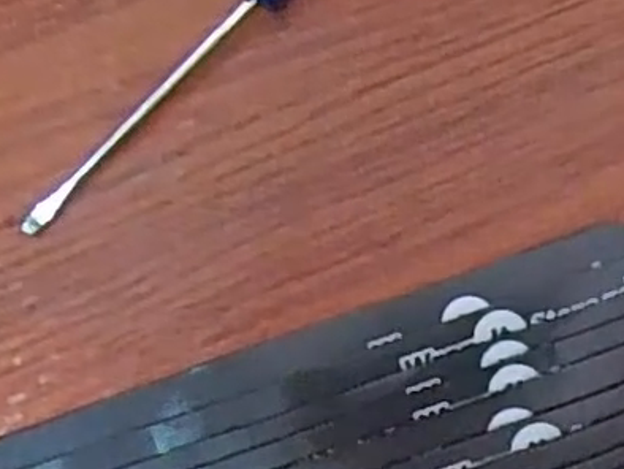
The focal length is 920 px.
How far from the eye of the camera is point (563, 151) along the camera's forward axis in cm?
21.8

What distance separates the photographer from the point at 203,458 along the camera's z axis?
0.22 metres

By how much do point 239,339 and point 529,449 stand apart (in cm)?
7.3

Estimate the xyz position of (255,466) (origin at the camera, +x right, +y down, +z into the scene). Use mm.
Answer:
(-13, 54, 212)

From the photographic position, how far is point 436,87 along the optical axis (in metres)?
0.23

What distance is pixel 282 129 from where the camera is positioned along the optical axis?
0.746 feet

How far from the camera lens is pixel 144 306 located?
226mm

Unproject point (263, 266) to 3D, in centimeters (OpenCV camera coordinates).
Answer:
(-1.1, 0.8, 22.2)

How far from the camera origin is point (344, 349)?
21.5 cm

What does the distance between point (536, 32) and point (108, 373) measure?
0.429 ft

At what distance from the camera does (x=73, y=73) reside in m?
0.24

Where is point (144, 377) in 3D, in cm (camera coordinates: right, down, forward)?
(-3.9, 3.4, 22.4)

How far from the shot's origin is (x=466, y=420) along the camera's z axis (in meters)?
0.20

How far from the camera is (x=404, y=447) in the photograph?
205mm

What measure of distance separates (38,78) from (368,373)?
10.6 cm

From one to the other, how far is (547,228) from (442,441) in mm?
56

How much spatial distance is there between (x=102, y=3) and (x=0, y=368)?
90mm

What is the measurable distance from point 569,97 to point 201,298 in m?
0.10
